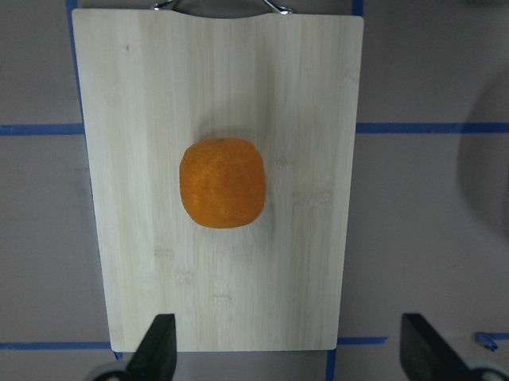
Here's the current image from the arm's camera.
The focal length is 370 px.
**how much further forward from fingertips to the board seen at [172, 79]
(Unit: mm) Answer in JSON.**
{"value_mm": 172}

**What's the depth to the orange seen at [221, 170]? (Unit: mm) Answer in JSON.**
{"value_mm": 272}

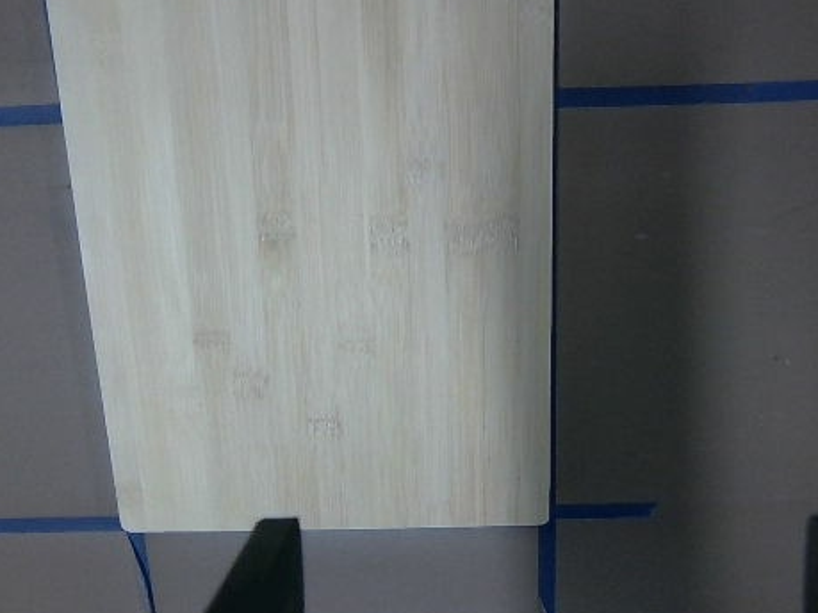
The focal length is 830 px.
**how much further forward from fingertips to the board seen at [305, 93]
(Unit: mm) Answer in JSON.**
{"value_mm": 256}

